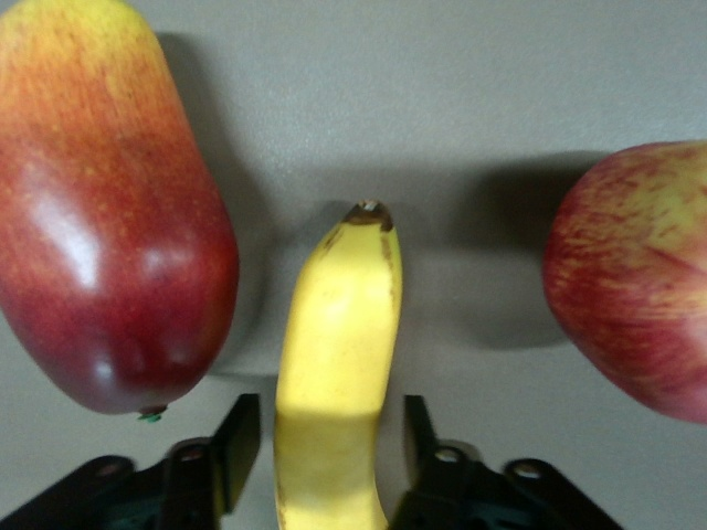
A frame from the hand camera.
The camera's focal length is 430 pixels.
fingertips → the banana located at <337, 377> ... 4.9 centimeters.
